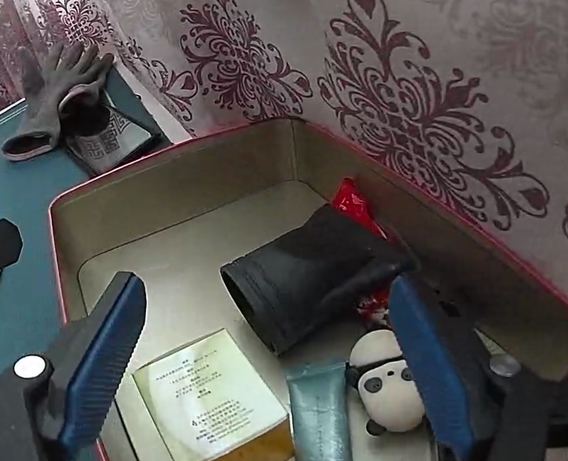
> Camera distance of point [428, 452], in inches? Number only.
6.5
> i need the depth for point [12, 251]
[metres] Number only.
0.150
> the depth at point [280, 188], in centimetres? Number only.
31.7
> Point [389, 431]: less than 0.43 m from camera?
yes
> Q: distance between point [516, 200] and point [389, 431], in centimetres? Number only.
11.3
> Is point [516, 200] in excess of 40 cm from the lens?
no
